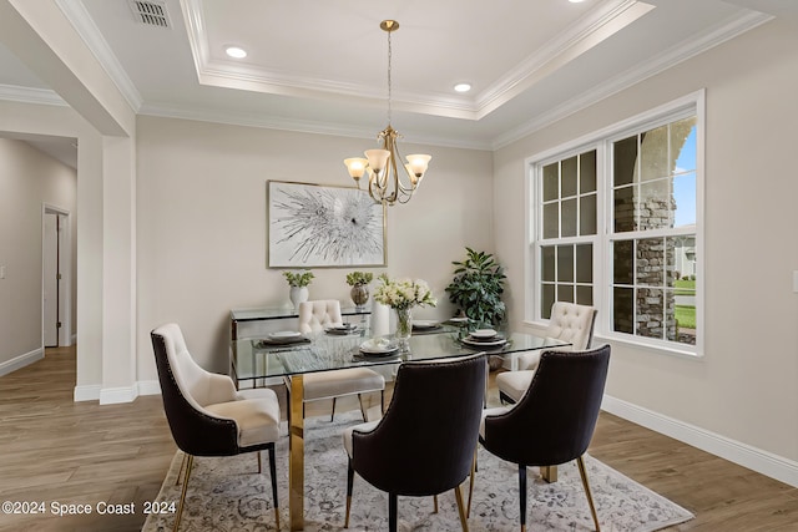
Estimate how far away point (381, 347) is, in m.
2.521
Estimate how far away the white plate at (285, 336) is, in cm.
290.4
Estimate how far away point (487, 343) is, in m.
2.715
